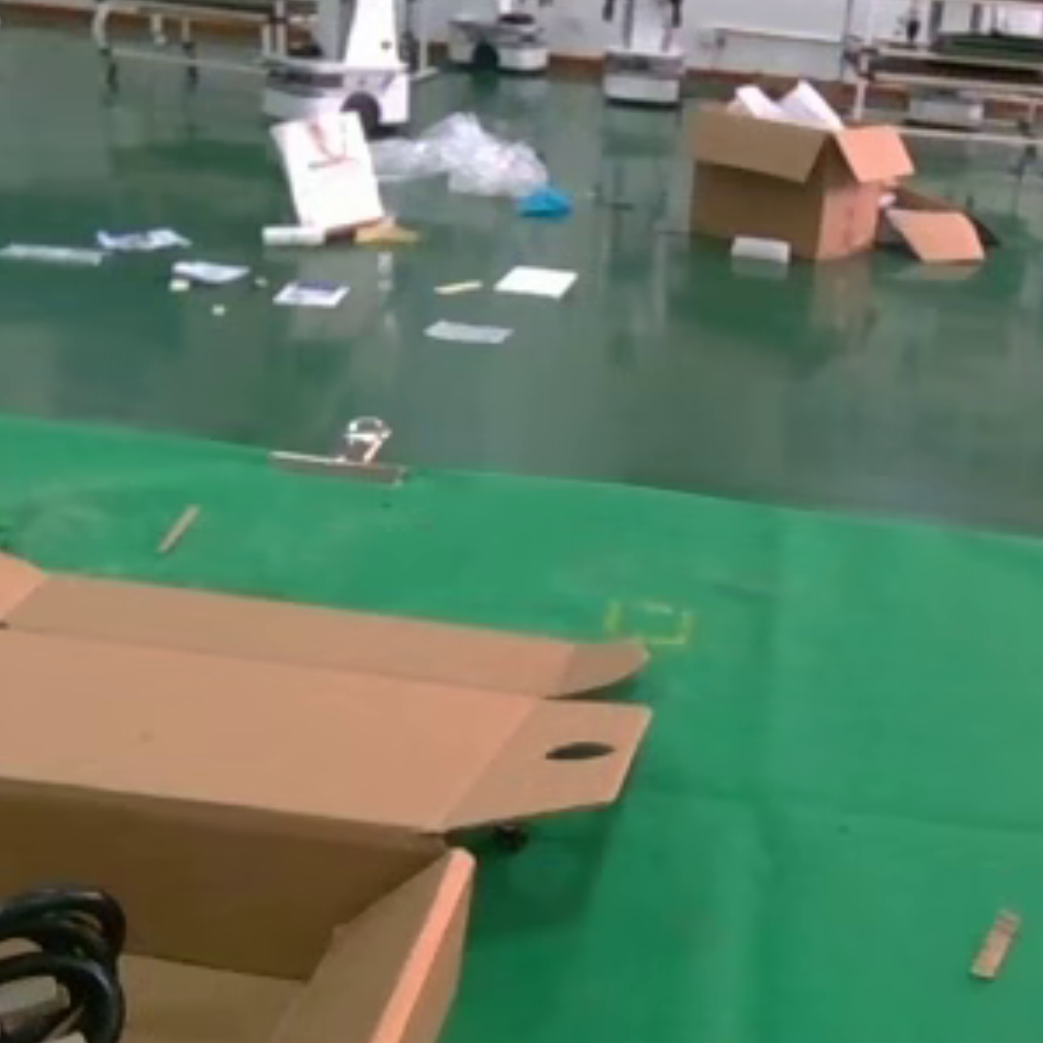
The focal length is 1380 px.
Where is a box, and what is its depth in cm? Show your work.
Position in the image: (796, 183)
Opposite edges: (693, 175), (884, 197)
Apparent size = sqrt((884 - 693)^2 + (197 - 175)^2) = 192 px
Real size: about 59.5 cm
Depth = focal length * real size / apparent size = 1380 * 59.5 / 192 = 427.7 cm
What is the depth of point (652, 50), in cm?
586.8
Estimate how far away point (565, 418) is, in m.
2.940
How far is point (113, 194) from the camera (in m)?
4.065
